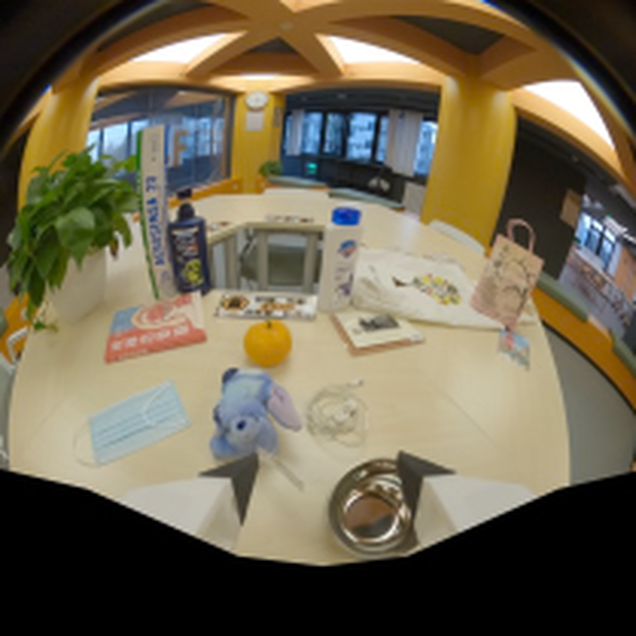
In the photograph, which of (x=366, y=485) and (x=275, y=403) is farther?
(x=275, y=403)

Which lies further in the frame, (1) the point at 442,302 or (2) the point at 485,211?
(2) the point at 485,211

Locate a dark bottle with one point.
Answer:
(190, 244)

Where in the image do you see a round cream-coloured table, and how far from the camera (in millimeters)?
(485,397), 377 millimeters

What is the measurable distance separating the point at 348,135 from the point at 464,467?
5.92m

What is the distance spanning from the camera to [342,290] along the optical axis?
509 millimetres

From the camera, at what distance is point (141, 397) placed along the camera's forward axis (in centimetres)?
31.9

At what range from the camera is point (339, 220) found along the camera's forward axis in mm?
434

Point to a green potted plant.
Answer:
[62,229]

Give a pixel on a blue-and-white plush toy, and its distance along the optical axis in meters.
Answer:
(248,412), 0.256 meters

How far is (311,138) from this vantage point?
4984 mm

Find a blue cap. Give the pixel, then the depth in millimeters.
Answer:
(345, 217), 432 millimeters

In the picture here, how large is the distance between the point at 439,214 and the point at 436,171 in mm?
450

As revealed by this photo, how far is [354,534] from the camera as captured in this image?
0.19 metres

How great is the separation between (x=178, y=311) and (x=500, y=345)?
0.69 metres

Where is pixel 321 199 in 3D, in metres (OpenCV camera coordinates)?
(0.015, -0.693, 1.444)

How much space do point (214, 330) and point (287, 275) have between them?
97.7cm

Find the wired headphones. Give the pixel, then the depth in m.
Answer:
(336, 412), 0.343 m

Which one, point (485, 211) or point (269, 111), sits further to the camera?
point (269, 111)

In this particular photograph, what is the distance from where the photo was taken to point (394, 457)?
291mm

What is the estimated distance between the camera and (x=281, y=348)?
376 millimetres

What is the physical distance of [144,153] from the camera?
33.4 cm

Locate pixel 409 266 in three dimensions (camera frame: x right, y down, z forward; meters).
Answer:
(0.269, -0.155, 0.745)
